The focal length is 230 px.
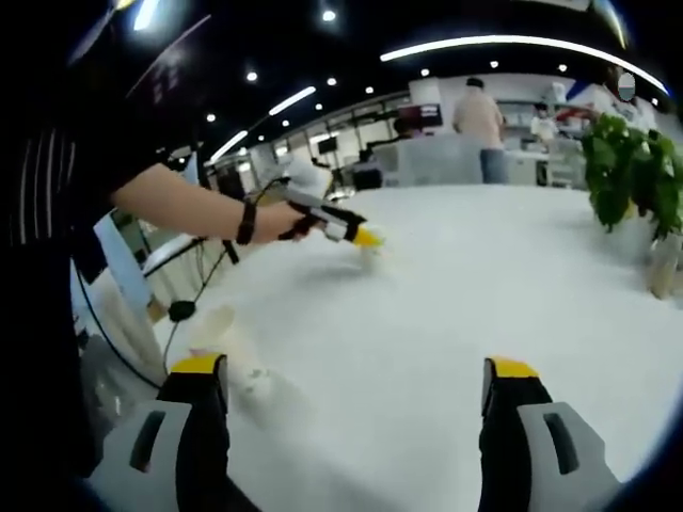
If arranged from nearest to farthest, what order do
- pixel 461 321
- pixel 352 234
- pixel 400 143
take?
pixel 461 321
pixel 352 234
pixel 400 143

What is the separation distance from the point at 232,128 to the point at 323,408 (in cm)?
592.6

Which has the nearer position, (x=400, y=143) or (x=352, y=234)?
(x=352, y=234)

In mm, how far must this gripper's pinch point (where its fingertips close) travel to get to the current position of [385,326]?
179

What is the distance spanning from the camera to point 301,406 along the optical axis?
20.9cm

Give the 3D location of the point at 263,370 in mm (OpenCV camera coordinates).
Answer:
(-106, 131, 231)

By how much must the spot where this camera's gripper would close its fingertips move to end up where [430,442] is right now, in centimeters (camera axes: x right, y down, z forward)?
(5.8, 10.7, 1.7)

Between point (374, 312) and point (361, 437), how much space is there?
0.633 feet

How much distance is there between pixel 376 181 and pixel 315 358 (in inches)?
173.60

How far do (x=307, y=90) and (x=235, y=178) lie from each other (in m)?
2.867

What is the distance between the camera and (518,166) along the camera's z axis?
6.270 ft

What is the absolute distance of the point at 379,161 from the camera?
2.277m

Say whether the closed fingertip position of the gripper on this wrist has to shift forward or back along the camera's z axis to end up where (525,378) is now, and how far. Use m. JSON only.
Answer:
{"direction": "back", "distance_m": 0.062}

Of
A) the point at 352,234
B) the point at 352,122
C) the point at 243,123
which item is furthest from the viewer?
the point at 352,122

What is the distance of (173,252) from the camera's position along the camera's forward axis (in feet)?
1.685

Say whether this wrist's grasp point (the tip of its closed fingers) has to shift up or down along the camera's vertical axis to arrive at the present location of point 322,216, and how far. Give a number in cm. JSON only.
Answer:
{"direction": "up", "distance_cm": 12.8}

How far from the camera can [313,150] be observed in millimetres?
5447

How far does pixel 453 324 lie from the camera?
0.268m

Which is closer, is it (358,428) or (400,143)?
(358,428)

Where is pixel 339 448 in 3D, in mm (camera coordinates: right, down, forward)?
(-12, 177, 158)

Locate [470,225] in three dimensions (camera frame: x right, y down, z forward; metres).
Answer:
(0.302, -0.089, 0.526)

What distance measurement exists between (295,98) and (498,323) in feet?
16.433

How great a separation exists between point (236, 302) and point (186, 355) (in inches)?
6.82

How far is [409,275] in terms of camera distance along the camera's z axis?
0.398 m

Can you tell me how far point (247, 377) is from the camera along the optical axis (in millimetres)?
206

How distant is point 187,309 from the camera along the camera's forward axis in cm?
44.6

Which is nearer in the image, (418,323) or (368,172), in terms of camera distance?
(418,323)
